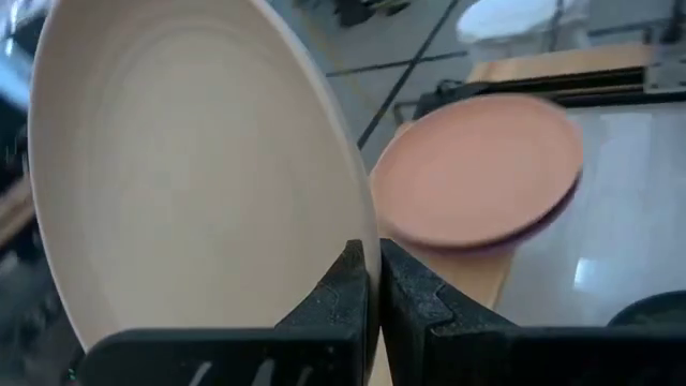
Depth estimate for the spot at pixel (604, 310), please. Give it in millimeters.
351

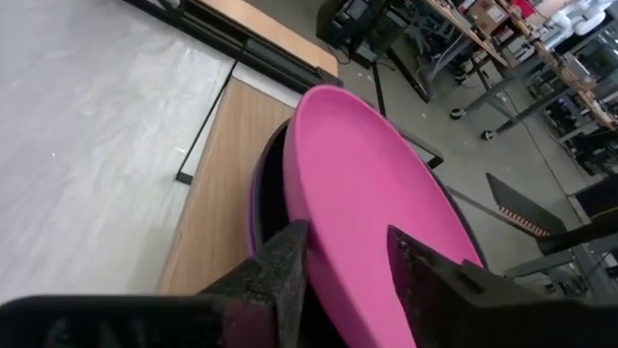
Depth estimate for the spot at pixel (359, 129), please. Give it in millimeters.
238

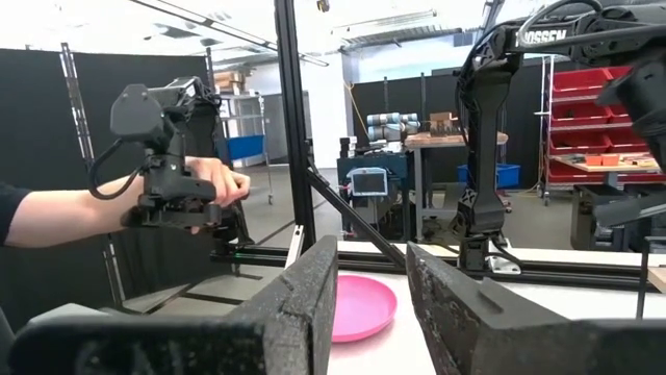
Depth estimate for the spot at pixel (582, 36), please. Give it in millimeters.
357

